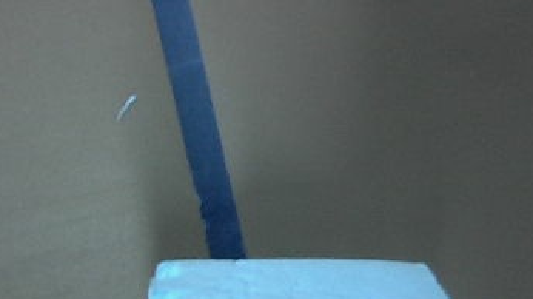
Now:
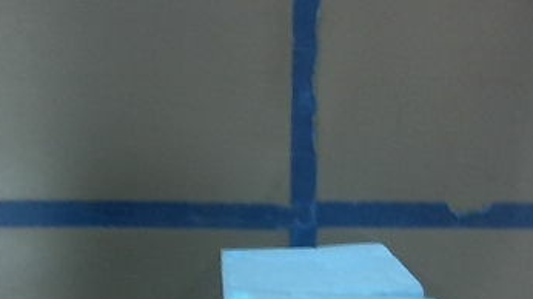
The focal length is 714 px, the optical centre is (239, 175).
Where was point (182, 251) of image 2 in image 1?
out of view
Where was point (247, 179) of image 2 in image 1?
out of view
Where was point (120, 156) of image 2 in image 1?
out of view
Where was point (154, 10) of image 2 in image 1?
out of view
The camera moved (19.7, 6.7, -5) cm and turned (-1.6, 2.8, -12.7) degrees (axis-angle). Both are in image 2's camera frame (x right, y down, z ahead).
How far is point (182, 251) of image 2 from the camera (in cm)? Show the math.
In image 1: out of view, so can't triangulate
Depth ≈ 26.5 cm
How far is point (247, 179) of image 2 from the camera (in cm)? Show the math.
In image 1: out of view, so can't triangulate
Depth ≈ 26.2 cm
